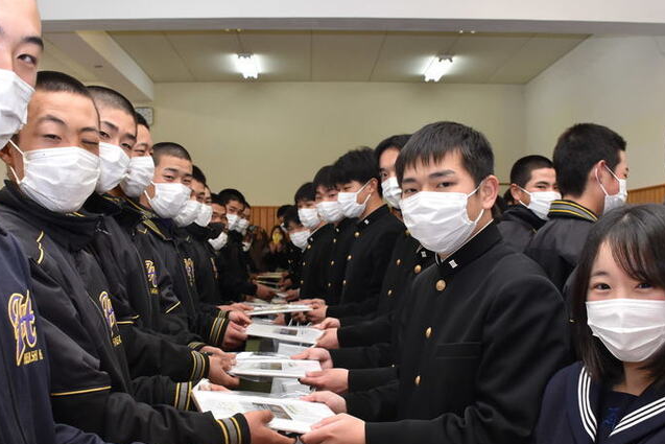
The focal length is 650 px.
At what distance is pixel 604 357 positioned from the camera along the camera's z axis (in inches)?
70.1

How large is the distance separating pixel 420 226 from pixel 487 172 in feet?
1.10

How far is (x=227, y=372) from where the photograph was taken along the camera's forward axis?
3095mm

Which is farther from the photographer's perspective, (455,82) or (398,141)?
(455,82)

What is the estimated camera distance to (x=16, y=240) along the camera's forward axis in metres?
1.52

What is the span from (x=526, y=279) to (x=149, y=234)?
2757 millimetres

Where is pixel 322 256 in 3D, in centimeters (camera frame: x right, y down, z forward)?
(-12, 39, 737)

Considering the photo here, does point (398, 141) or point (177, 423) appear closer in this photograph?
point (177, 423)

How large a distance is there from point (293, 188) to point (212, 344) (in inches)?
383

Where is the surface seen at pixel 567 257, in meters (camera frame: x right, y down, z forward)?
(1.22, 0.19, 3.43)

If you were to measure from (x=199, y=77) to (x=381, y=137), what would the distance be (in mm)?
4057

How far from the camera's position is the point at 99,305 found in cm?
225

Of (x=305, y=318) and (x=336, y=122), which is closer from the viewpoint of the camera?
(x=305, y=318)

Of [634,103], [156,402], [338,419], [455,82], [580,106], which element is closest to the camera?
[338,419]

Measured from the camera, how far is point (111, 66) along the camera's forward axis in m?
10.6

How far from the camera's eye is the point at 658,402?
5.12 ft

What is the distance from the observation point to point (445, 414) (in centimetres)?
210

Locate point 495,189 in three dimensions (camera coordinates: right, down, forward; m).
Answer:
(0.60, -0.12, 2.44)

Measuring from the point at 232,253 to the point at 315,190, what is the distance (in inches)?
116

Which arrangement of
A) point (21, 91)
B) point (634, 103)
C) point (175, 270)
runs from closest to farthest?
point (21, 91), point (175, 270), point (634, 103)

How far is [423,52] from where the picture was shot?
1187 centimetres

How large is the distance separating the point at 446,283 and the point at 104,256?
4.95 ft

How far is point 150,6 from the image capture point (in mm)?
7744
